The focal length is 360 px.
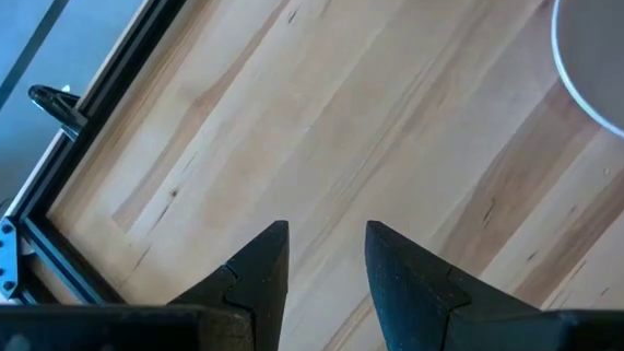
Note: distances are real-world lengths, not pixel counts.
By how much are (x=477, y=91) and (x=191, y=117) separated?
253 mm

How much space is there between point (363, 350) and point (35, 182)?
0.360 m

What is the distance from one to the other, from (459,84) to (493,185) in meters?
0.084

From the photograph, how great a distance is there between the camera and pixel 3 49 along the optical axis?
1560mm

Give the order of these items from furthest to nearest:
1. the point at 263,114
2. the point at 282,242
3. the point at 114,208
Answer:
the point at 114,208
the point at 263,114
the point at 282,242

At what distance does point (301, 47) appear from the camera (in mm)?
319

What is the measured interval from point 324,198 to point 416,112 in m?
0.105

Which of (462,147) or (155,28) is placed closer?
(462,147)

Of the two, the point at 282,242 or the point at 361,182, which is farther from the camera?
the point at 361,182

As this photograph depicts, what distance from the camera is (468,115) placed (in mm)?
283

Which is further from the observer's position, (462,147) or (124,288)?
(124,288)

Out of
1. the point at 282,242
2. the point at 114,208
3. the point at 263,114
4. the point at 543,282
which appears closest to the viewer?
the point at 282,242

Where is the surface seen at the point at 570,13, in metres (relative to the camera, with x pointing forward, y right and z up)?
(0.272, 0.195, 0.122)

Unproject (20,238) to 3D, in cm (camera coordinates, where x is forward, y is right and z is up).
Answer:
(35.0, -30.1, -6.5)

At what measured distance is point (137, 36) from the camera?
338 millimetres

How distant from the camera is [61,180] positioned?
0.361 m

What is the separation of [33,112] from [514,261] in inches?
73.82

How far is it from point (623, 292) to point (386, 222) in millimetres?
167

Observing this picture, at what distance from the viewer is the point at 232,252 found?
1.045 ft

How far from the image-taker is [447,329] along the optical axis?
0.202ft

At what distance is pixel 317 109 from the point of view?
311 mm

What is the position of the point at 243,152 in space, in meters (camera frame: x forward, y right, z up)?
(0.324, -0.064, 0.021)

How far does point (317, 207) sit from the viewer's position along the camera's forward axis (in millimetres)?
305
